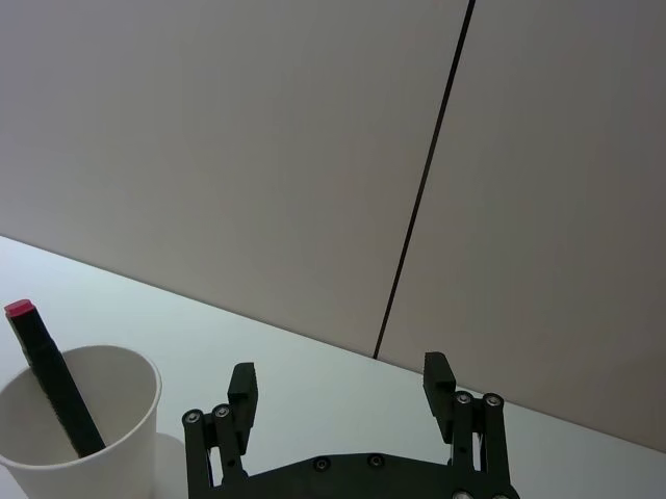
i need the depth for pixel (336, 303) Approximately 446 millimetres.
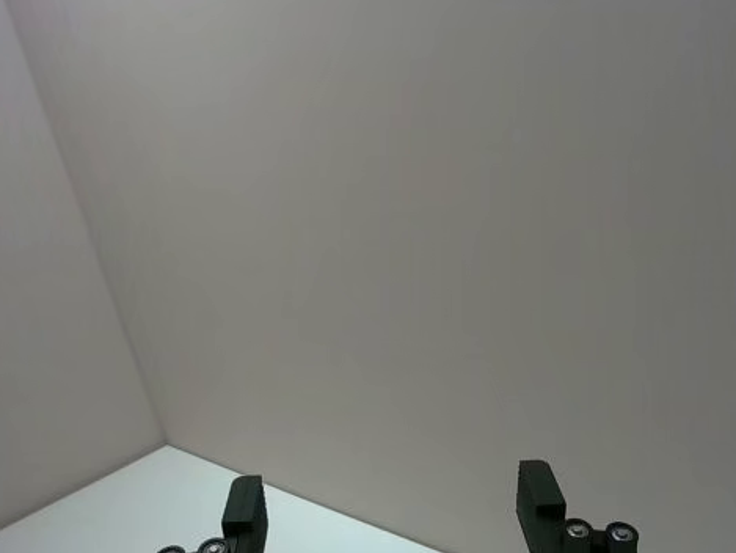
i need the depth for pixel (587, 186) Approximately 331 millimetres.
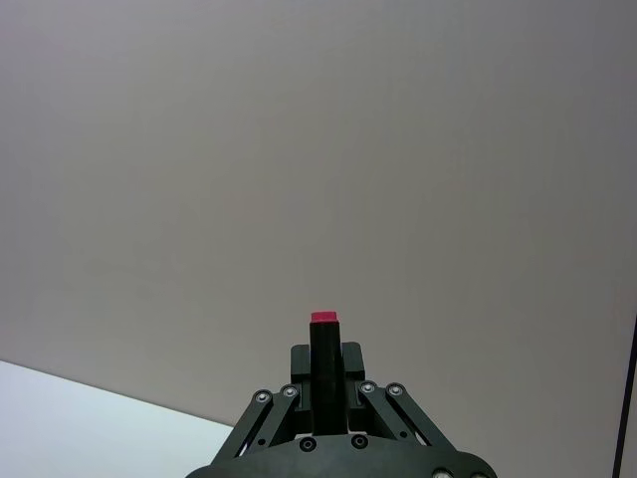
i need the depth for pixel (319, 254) Approximately 376 millimetres.
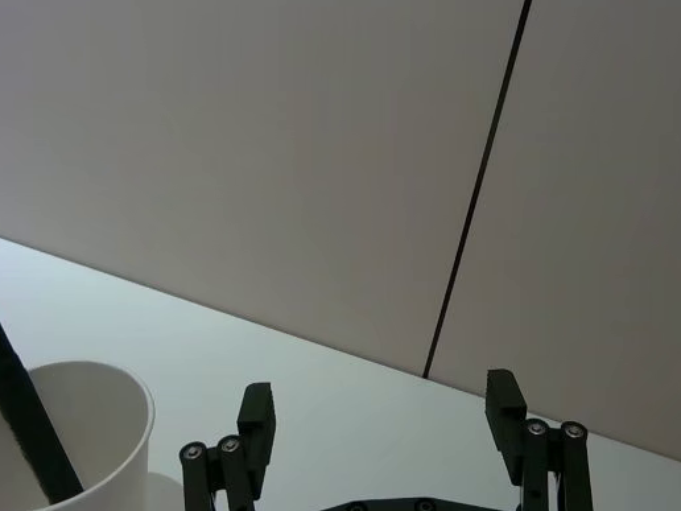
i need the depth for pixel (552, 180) Approximately 341 millimetres.
